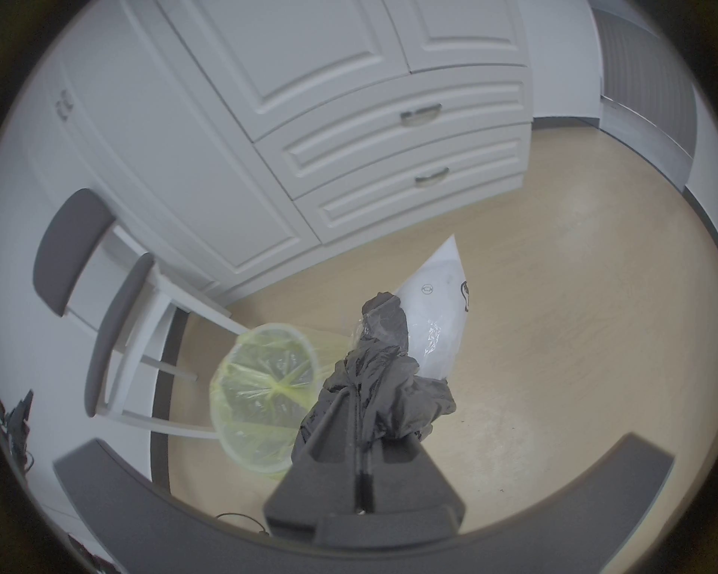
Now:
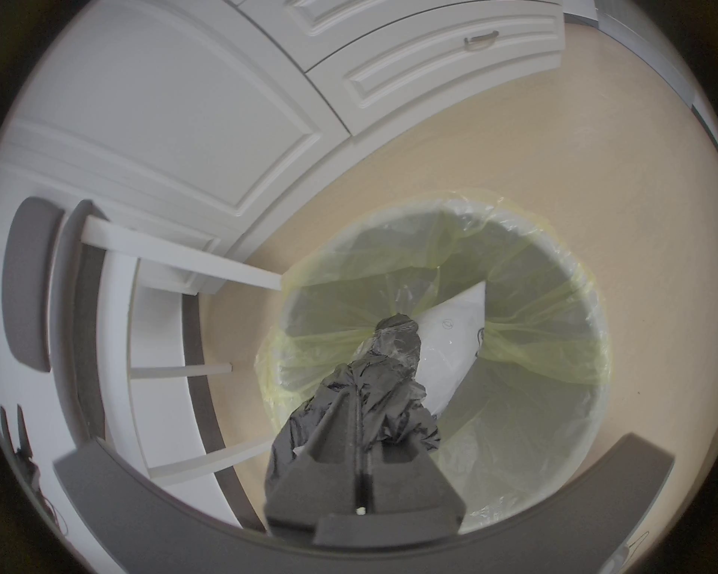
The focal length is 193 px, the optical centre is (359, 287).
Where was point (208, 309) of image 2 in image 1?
[193, 328]
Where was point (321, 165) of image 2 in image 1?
[299, 256]
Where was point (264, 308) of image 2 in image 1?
[232, 346]
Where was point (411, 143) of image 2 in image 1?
[363, 255]
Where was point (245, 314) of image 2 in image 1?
[220, 342]
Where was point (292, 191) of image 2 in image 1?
[277, 268]
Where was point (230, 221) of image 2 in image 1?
[230, 274]
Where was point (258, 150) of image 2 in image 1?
[257, 239]
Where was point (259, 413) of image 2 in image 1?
[205, 419]
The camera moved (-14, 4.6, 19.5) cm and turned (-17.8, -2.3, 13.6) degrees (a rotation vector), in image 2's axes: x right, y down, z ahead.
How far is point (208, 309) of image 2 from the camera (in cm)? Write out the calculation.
In image 1: (193, 328)
Lens distortion: too large to triangulate
Depth by eye ≈ 75.9 cm
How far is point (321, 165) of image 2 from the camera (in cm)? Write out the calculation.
In image 1: (299, 256)
Lens distortion: too large to triangulate
Depth by eye ≈ 43.6 cm
